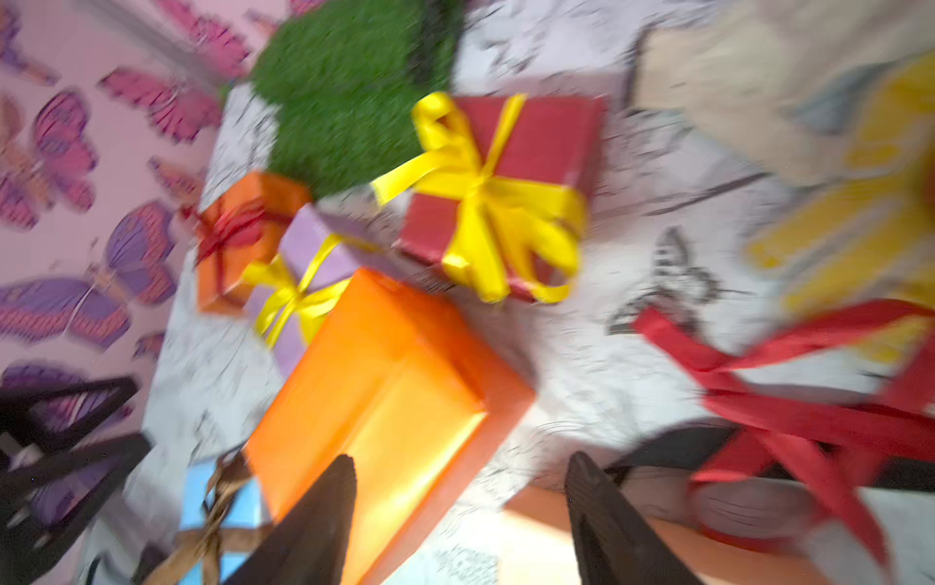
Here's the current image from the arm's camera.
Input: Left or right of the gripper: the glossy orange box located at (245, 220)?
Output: left
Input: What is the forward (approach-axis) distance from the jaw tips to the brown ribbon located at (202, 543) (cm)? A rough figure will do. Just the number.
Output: 11
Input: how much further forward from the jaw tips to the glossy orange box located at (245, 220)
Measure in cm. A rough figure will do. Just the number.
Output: 30
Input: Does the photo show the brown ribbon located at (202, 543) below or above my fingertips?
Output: below
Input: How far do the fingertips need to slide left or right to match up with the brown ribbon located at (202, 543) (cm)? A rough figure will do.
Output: left 24
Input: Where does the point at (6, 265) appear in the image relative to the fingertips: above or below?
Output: above
